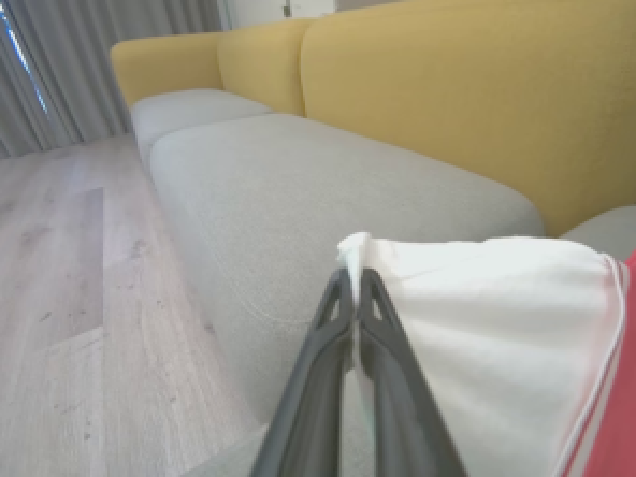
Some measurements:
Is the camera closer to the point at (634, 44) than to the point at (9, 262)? yes
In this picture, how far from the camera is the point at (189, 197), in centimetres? 69.6 centimeters
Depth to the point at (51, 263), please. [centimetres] 120.1 centimeters
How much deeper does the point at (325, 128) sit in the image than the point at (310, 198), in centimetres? 46.6 centimeters
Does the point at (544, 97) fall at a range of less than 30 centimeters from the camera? no
